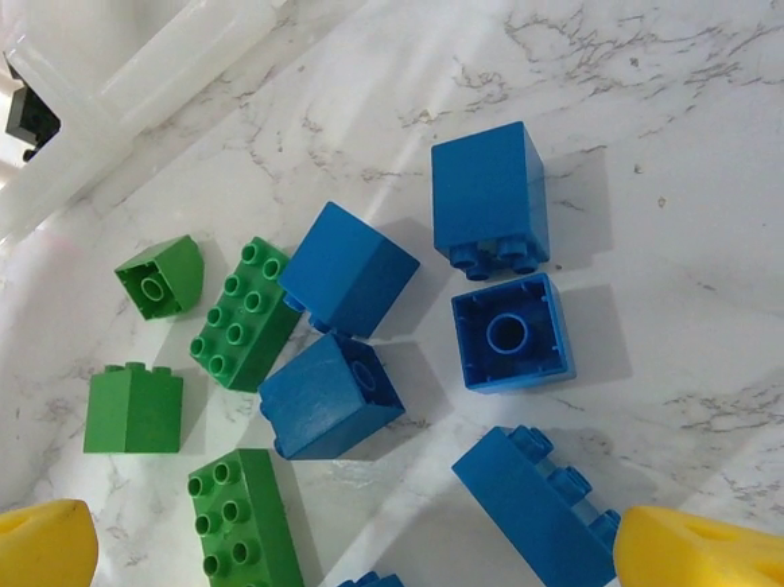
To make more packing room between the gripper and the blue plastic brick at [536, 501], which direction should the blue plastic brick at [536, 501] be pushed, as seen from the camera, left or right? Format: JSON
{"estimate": "right"}
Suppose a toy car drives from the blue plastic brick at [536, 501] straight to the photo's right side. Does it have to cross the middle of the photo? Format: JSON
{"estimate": "no"}
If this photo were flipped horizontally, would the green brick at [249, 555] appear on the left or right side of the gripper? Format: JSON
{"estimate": "right"}
